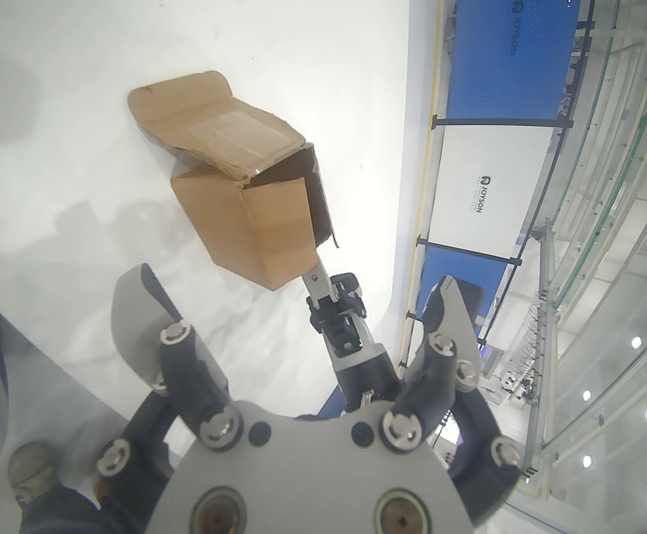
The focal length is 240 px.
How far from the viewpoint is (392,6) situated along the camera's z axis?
0.338m

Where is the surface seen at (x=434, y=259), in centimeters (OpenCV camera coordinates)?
(168.0, -10.3, 335.9)

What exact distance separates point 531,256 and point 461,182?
10.669 feet

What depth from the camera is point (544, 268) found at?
14.732 ft

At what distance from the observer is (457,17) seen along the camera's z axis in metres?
2.118

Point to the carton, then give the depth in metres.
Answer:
(252, 222), 0.147 metres

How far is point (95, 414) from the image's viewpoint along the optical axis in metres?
0.180

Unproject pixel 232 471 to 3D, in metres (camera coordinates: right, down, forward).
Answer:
(-0.018, 0.045, 0.052)

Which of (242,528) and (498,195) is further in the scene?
(498,195)

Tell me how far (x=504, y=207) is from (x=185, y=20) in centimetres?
328.3

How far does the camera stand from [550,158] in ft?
7.057

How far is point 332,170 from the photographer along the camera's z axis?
0.339 meters

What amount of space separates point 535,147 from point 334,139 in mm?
2963

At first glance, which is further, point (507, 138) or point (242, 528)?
point (507, 138)

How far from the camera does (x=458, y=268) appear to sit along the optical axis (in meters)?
3.184

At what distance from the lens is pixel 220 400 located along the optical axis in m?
0.069

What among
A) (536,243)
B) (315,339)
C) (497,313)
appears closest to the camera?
(315,339)

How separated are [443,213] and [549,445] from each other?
5487 millimetres
